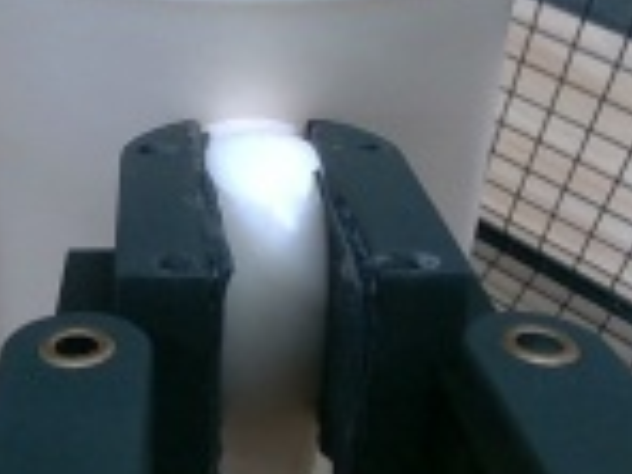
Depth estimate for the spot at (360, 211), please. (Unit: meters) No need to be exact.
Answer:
Estimated at 0.08 m.
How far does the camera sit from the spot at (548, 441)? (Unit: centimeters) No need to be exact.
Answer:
It's 6 cm away.
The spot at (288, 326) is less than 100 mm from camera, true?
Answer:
Yes.
